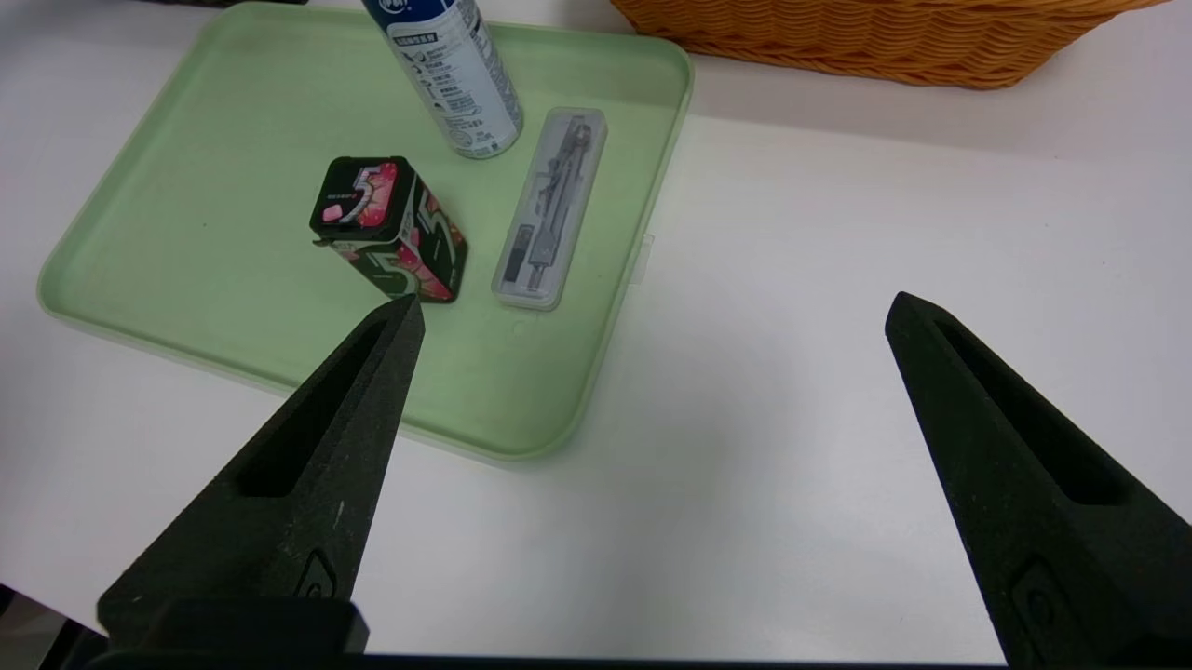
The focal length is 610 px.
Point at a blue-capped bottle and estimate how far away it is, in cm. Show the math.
Position in the image: (455, 74)
Edge pixels: (415, 86), (492, 39)
Apparent span = √((492 - 415)² + (86 - 39)²) = 90 px
Physical span ≈ 4.7 cm
Distance from the camera = focal length · physical span / apparent span = 610 · 4.7 / 90 = 31.9 cm
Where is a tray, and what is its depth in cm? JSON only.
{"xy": [186, 186], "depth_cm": 41.0}
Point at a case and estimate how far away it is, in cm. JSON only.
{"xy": [549, 210], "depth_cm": 33.2}
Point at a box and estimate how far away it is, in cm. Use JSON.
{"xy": [386, 228], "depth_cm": 26.5}
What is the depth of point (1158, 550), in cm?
6.5
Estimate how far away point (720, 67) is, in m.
0.366
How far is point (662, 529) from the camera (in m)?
0.273
